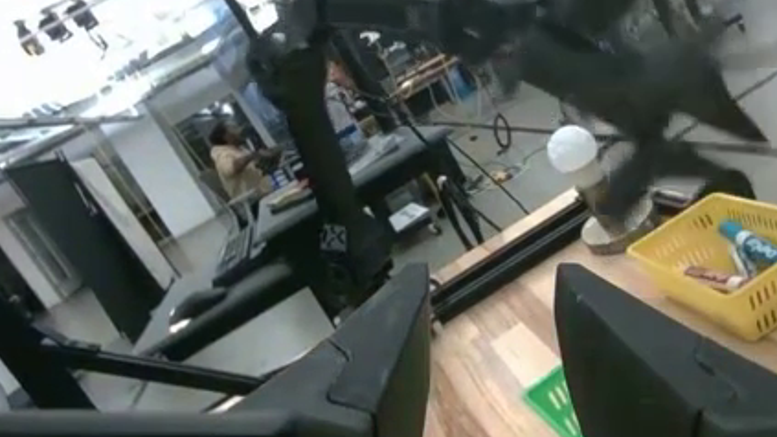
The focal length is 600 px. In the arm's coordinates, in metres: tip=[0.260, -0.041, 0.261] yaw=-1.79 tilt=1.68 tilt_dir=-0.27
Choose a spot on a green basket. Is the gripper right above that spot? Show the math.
Green basket: pixel (550, 399)
Going straight down, the gripper lands: below the image
Error right in the image ≈ -0.029 m
Error up in the image ≈ 0.304 m
Image right, in the arm's axes = (cos(yaw), sin(yaw)) = (cos(-1.79), sin(-1.79)) = (-0.217, -0.976)
Image up, in the arm's axes = (-sin(yaw), cos(yaw)) = (0.976, -0.217)
Move = error right × image right + error up × image up = -0.029 × (-0.217, -0.976) + 0.304 × (0.976, -0.217) = (0.303, -0.038) m
New position = tip + move = (0.260, -0.041) + (0.303, -0.038) = (0.563, -0.079) m
Length of the move = √(0.303² + (-0.038)²) = 0.305 m
Lined up (within 0.02 m)? 0.305 ≥ 0.02, so no
